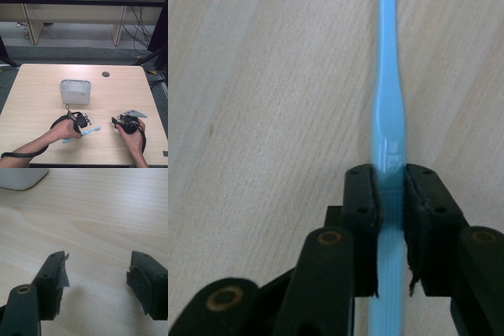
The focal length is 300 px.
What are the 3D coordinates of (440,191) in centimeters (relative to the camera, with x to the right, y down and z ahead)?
(2.8, 0.6, 7.9)

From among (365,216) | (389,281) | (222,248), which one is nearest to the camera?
(365,216)

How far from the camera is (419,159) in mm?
110

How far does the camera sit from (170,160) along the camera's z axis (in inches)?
4.66

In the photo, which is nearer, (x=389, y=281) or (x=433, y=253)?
(x=433, y=253)

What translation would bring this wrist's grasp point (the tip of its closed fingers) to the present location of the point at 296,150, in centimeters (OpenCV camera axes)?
(-3.5, -1.4, 0.2)

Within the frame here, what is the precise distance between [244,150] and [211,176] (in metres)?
0.016

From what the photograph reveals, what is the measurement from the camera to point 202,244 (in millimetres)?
120

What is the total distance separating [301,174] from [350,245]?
0.174 ft

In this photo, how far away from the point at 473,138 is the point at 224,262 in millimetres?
105

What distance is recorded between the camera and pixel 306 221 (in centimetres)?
11.6

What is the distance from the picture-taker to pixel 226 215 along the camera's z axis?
0.388ft

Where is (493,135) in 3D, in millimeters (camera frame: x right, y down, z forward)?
(58, -12, 107)

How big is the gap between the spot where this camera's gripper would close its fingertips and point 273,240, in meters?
0.048

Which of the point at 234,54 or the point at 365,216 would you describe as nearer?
the point at 365,216

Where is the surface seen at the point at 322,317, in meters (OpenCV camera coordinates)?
(-0.002, 0.024, 0.049)

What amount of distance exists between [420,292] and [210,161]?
0.089 m

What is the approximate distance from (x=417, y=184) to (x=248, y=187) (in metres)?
0.065

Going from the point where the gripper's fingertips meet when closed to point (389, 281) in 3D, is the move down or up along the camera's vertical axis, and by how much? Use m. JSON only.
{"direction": "down", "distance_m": 0.029}

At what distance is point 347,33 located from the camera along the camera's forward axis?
10.9 centimetres

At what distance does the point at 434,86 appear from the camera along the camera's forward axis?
4.25 inches

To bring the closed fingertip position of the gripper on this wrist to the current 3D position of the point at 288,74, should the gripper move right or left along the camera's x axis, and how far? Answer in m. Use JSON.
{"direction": "left", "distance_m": 0.037}

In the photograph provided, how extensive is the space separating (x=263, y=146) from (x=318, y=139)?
2.0cm

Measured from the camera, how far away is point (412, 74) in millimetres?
108

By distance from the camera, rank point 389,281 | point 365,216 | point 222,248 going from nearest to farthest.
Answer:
point 365,216, point 389,281, point 222,248

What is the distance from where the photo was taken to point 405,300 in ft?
0.327
